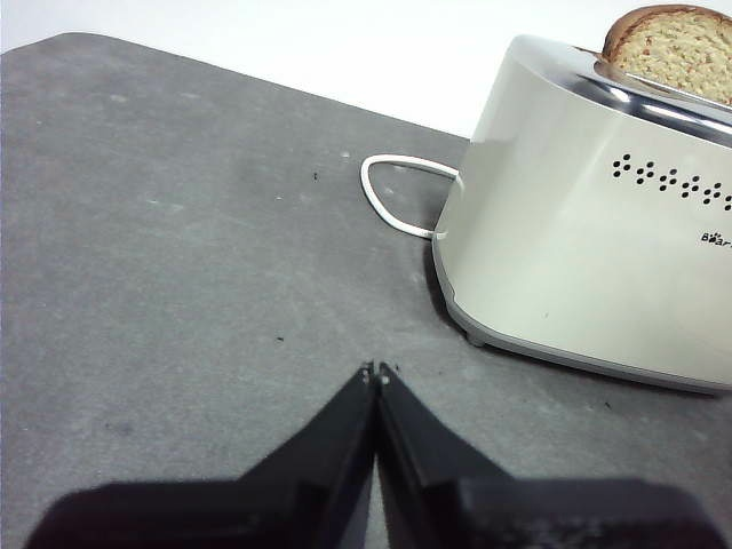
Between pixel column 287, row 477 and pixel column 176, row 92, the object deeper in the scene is pixel column 176, row 92.
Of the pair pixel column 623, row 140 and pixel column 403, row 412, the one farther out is pixel column 623, row 140.
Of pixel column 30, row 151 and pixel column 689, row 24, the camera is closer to pixel column 689, row 24.
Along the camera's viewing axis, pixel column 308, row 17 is 70.0 cm out.
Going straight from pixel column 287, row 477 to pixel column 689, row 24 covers 38.3 cm.
